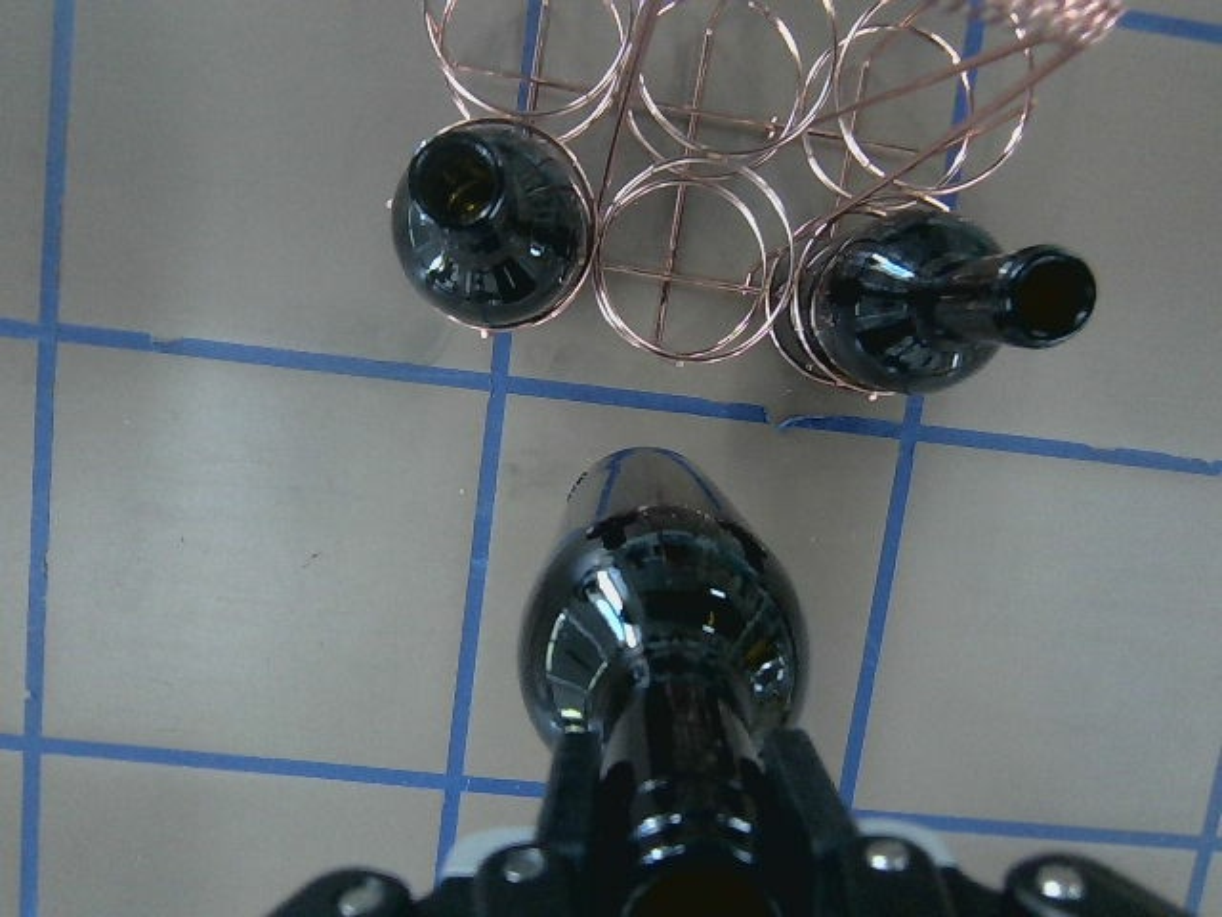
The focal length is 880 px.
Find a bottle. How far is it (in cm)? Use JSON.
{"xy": [489, 209], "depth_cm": 23.4}
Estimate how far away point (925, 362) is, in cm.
33.0
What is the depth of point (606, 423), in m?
0.501
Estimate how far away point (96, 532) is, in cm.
49.6
